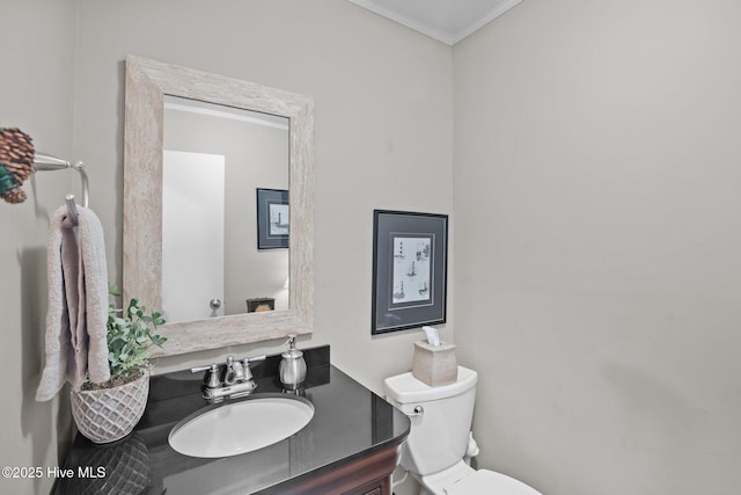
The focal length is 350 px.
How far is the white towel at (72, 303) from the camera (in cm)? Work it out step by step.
Edges: (87, 208), (74, 389)
True size ≈ 35.6 cm
Size in pixels = √((87 − 74)² + (389 − 208)²) = 181 px
Depth = focal length × true size ÷ size in pixels = 350 × 35.6 ÷ 181 = 68.8 cm
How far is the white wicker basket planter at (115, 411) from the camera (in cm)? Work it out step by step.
Edges: (71, 415), (149, 392)
True size ≈ 19.8 cm
Size in pixels = √((149 − 71)² + (415 − 392)²) = 81 px
Depth = focal length × true size ÷ size in pixels = 350 × 19.8 ÷ 81 = 85.6 cm
